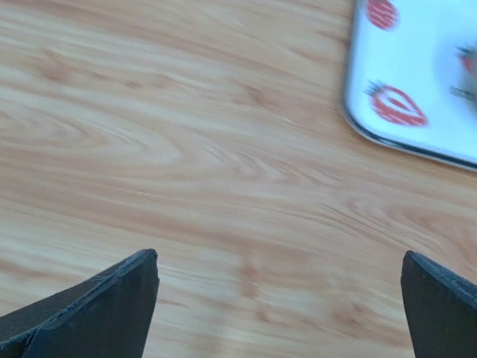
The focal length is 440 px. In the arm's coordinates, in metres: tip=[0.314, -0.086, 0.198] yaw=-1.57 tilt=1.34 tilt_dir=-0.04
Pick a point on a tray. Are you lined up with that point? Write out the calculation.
Tray: at (380, 140)
Where the gripper would land if lowered straight down: (227, 349)
Offset right in the image ≈ 0.129 m
Offset up in the image ≈ 0.192 m
Image right, in the arm's axes = (cos(yaw), sin(yaw)) = (cos(-1.57), sin(-1.57)) = (0.001, -1.000)
Image up, in the arm's axes = (-sin(yaw), cos(yaw)) = (1.000, 0.001)
Move = offset right * image right + offset up * image up = 0.129 * (0.001, -1.000) + 0.192 * (1.000, 0.001) = (0.192, -0.129) m
Target = tip + move = (0.314, -0.086) + (0.192, -0.129) = (0.506, -0.215) m
Length of the move = sqrt(0.192^2 + (-0.129)^2) = 0.231 m
Lined up (within 0.02 m)? 0.231 >= 0.02, so no
